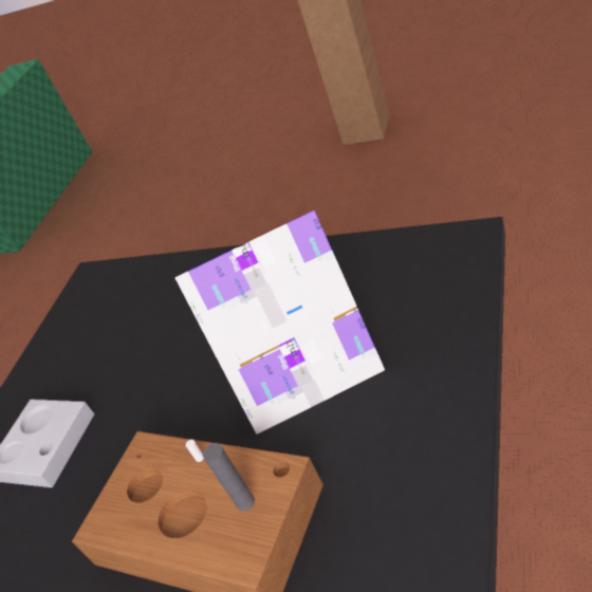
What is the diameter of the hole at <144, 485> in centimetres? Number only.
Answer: 3
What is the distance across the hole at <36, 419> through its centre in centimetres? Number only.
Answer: 4
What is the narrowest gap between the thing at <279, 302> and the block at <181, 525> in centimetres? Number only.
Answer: 4
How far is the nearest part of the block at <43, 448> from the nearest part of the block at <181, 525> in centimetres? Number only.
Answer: 10
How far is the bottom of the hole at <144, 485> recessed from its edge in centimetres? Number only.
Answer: 1
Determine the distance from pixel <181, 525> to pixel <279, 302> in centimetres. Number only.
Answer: 20
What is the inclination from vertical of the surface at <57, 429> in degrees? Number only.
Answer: 90
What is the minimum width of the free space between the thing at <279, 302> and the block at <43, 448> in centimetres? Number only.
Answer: 16
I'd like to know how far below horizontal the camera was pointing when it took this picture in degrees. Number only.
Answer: 39
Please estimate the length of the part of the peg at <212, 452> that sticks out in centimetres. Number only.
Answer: 7
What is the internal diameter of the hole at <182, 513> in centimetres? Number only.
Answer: 4
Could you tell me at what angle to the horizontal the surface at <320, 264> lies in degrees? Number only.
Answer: 68
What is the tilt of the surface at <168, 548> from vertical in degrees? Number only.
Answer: 90
